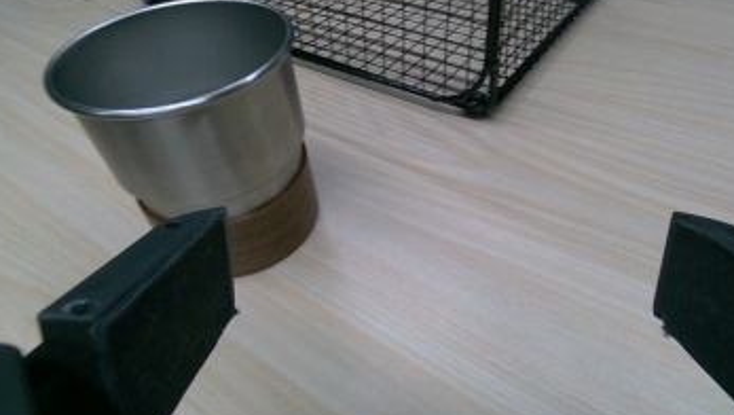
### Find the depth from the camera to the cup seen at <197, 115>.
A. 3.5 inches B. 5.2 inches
B

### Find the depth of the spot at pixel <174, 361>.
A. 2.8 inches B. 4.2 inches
A

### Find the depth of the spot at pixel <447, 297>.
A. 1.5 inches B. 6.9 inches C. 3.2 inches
B

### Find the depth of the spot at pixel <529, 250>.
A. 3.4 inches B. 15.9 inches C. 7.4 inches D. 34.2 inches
C

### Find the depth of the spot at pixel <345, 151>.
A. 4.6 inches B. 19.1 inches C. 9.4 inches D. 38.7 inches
C

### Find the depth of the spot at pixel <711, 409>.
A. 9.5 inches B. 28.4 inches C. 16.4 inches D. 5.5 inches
D

